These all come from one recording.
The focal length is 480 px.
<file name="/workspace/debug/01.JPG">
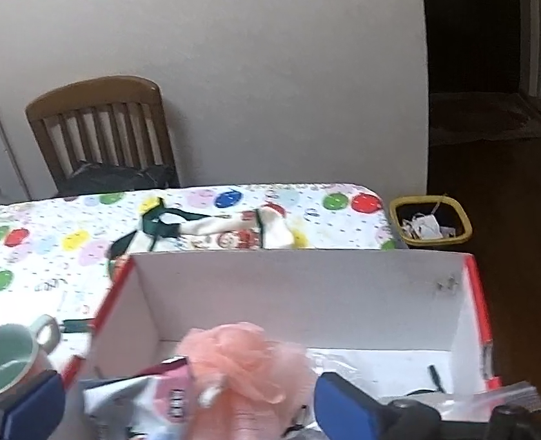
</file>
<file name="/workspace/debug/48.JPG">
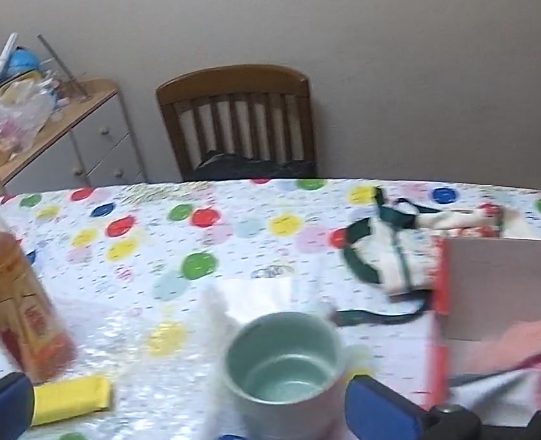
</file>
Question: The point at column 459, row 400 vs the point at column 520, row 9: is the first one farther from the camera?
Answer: nope

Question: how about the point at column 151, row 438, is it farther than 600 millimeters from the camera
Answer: nope

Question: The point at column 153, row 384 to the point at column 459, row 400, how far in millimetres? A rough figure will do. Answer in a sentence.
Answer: The estimated distance from the point at column 459, row 400 to the point at column 153, row 384 is 256 millimeters.

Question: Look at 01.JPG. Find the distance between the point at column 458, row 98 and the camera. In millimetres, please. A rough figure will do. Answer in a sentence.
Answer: Along the camera's viewing axis, the point at column 458, row 98 is 2650 millimeters out.

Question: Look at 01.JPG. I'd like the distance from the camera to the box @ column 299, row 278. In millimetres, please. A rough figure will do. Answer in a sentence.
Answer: The range from the camera to the box @ column 299, row 278 is 362 millimeters.

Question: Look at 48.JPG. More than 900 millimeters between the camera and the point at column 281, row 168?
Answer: yep

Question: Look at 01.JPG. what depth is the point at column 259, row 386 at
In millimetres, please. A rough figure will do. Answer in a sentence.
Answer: The point at column 259, row 386 has a depth from the camera of 300 millimeters.

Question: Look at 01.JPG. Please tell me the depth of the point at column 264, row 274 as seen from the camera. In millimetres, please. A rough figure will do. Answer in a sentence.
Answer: Relative to the camera, the point at column 264, row 274 sits at a depth of 365 millimeters.

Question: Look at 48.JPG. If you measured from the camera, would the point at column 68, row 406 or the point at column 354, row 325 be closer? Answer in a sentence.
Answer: Of the point at column 68, row 406 and the point at column 354, row 325, the shallower in depth is the point at column 68, row 406.

